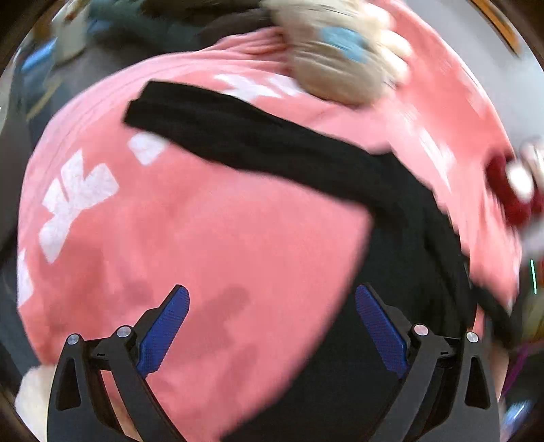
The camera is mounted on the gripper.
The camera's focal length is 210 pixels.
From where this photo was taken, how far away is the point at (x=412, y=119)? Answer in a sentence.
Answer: Seen from the camera, the point at (x=412, y=119) lies at a depth of 24.9 in.
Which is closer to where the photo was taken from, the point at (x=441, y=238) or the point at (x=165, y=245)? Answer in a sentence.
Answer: Looking at the point at (x=441, y=238) and the point at (x=165, y=245), the camera sits closer to the point at (x=165, y=245).
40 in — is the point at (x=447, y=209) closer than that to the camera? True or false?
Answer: true
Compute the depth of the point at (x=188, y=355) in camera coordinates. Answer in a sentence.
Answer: Relative to the camera, the point at (x=188, y=355) sits at a depth of 5.5 in.
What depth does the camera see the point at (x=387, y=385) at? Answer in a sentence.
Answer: Along the camera's viewing axis, the point at (x=387, y=385) is 6.6 in out.
